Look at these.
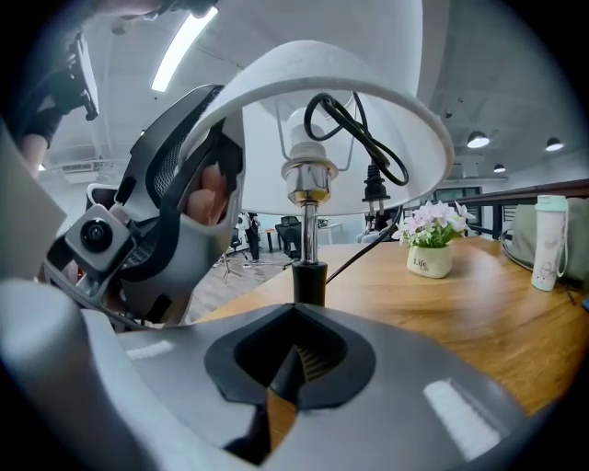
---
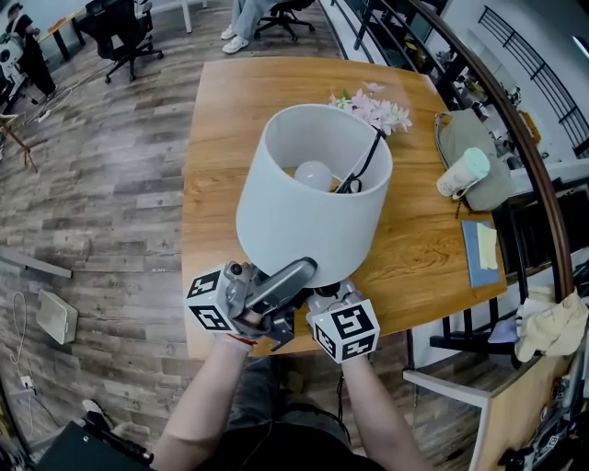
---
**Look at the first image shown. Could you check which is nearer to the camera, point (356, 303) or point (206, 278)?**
point (356, 303)

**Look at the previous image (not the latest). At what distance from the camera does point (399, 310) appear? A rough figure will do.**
approx. 199mm

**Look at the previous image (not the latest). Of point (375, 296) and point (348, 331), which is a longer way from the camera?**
point (375, 296)

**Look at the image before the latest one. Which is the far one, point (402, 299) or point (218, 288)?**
point (218, 288)

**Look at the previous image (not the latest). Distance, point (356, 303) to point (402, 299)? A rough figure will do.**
approx. 96mm

